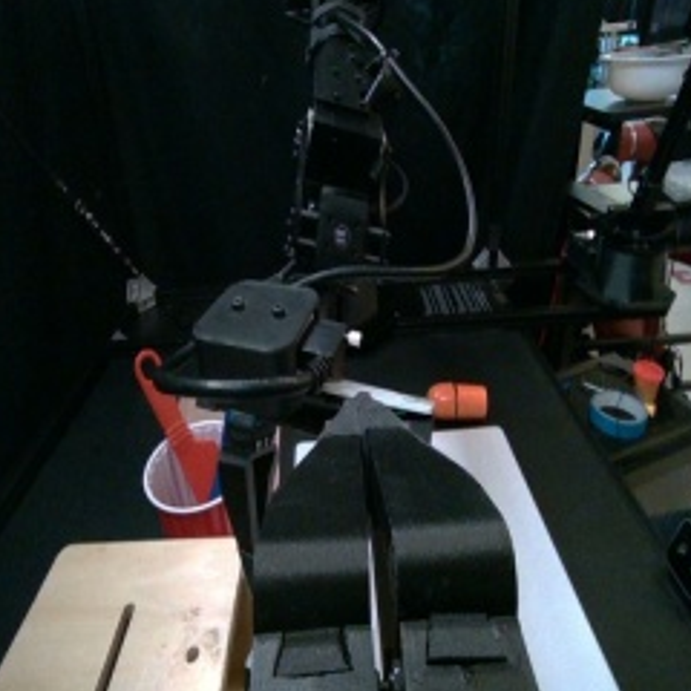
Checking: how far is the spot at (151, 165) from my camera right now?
82.6 centimetres
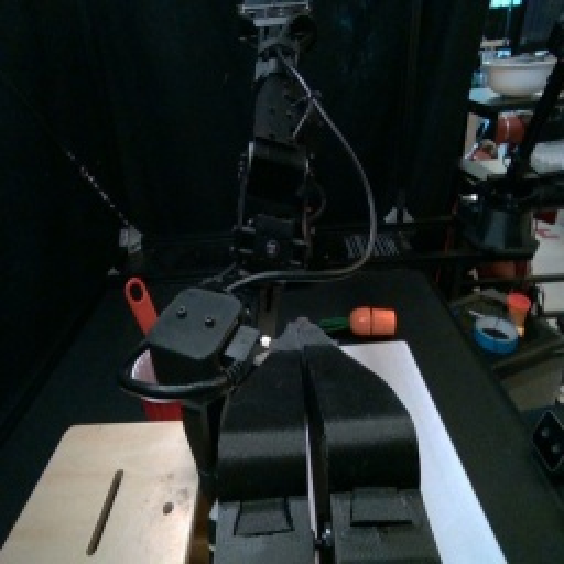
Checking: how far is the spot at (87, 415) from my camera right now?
48.9 centimetres
